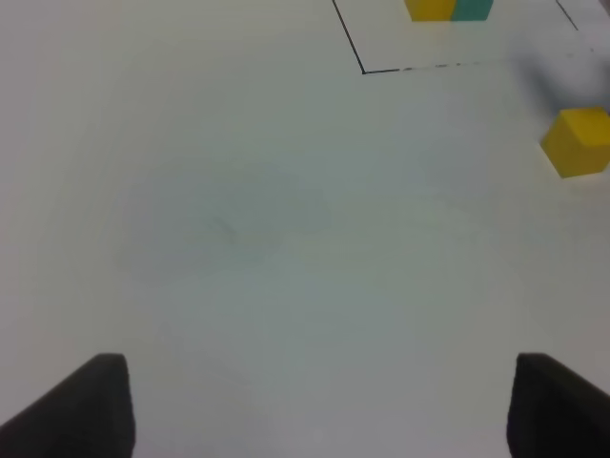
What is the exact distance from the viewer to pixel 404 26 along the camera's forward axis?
0.56 m

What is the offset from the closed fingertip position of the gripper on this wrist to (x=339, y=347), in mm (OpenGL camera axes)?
(15, -41, -238)

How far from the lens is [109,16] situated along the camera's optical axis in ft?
1.72

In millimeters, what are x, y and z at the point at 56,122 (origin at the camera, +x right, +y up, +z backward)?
(-194, 85, -446)

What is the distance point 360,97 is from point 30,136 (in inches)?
10.33

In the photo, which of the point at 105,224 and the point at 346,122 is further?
the point at 346,122

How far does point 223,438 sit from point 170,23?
1.220ft

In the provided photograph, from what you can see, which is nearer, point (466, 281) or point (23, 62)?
point (466, 281)

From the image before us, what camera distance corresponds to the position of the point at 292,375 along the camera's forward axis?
0.35m

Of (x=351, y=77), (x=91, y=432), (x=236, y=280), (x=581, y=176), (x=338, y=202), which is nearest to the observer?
(x=91, y=432)

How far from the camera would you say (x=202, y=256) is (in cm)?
39.0

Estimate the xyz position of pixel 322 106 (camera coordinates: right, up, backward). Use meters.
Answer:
(0.010, 0.106, -0.484)

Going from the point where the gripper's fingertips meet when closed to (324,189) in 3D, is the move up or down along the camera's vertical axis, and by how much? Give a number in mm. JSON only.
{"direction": "up", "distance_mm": 63}

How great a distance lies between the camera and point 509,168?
46.3cm

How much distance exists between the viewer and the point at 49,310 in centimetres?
35.8

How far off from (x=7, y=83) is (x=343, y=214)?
28.9 cm

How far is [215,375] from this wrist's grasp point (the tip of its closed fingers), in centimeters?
23.5

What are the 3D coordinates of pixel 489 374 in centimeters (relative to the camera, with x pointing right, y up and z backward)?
(3.5, -2.8, -11.5)

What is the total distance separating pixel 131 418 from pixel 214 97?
40.4 cm

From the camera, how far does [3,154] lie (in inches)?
16.67

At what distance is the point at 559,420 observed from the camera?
3.73 inches

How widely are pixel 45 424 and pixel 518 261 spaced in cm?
37.5

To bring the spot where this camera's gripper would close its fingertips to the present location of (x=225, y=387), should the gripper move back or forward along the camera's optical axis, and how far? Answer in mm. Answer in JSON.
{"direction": "forward", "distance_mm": 217}

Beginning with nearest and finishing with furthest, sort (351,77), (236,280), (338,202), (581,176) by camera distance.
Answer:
(236,280) < (338,202) < (581,176) < (351,77)

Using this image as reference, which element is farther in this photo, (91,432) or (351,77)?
(351,77)

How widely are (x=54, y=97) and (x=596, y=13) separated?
0.53 meters

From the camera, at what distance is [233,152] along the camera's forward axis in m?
0.45
